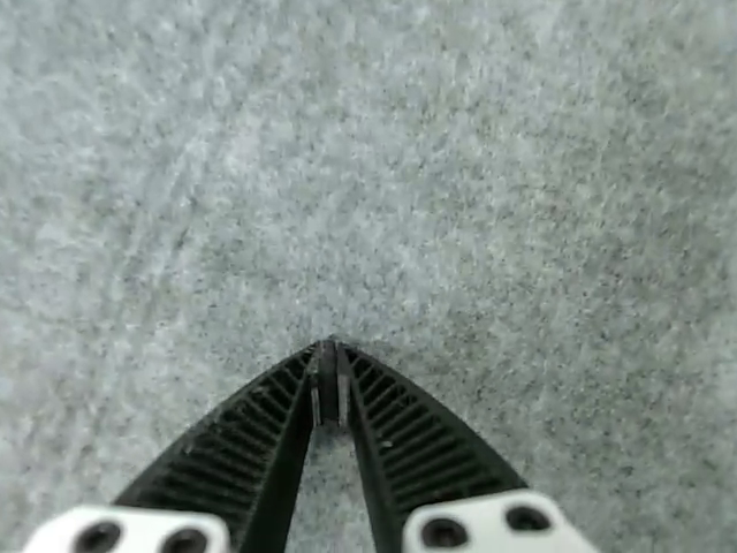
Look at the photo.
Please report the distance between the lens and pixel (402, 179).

The camera is 11.9 cm from pixel (402, 179).

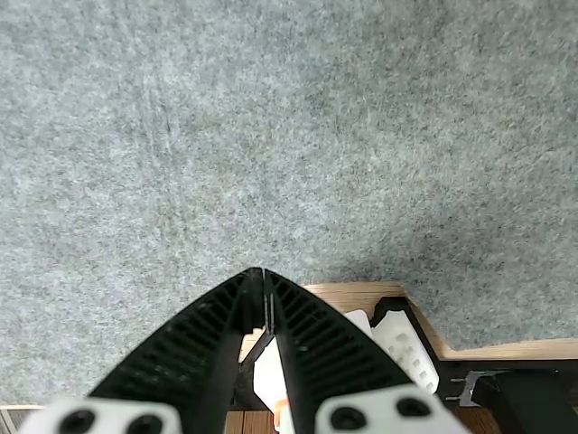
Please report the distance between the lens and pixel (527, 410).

The camera is 22.8 cm from pixel (527, 410).

